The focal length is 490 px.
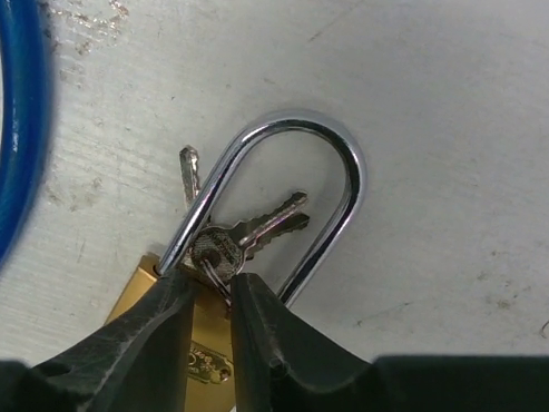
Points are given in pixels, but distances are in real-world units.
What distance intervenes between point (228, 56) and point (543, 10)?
88mm

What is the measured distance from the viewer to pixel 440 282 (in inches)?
6.84

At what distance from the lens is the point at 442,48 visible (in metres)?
0.146

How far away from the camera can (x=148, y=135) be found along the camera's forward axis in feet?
0.492

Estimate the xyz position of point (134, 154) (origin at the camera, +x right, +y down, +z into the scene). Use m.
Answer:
(-0.045, -0.017, 0.152)

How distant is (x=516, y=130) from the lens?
155mm

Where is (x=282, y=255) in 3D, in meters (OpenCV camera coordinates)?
(0.002, 0.017, 0.167)

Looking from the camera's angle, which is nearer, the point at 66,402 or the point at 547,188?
the point at 66,402

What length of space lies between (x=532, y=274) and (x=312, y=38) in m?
0.110

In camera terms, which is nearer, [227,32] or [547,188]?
[227,32]

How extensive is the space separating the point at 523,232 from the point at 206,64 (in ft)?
0.382

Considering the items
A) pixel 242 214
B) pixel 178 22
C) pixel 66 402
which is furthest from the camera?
pixel 242 214

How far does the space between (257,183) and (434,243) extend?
0.207 ft

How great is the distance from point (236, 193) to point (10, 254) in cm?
8.5

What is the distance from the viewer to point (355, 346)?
0.598 feet

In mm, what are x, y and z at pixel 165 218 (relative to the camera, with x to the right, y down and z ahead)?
(-37, 4, 161)

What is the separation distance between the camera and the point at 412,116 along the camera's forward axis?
0.152m

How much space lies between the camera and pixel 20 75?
5.20 inches

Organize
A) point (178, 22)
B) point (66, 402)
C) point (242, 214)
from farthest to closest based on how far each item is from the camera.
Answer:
1. point (242, 214)
2. point (178, 22)
3. point (66, 402)

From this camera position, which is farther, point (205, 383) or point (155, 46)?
point (205, 383)

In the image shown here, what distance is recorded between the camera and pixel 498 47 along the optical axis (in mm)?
146

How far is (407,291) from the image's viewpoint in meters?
0.174
